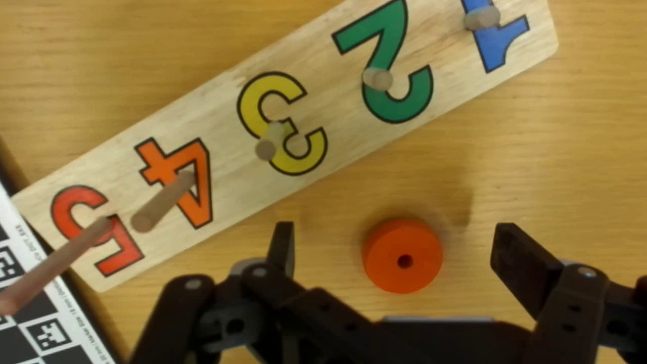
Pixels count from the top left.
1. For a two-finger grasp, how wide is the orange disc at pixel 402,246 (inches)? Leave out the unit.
1.5
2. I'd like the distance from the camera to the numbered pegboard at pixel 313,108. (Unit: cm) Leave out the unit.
14.0
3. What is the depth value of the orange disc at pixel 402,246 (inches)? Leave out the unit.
6.5
